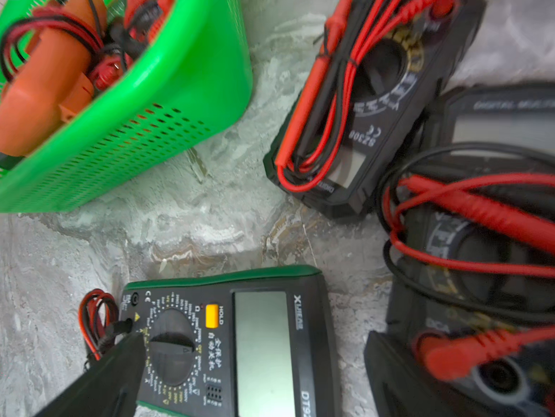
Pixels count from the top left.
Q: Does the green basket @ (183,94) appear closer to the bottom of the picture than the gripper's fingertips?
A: no
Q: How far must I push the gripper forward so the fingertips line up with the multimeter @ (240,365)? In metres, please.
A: 0.023
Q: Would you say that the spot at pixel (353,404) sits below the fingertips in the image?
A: yes
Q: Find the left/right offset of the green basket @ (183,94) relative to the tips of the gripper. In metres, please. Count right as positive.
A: -0.048
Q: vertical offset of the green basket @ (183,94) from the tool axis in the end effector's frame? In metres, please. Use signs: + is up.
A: 0.082
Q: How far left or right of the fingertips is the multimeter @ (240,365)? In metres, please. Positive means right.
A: -0.010
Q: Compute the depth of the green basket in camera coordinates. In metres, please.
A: 0.150
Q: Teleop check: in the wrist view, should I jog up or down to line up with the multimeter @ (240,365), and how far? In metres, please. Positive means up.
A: -0.046
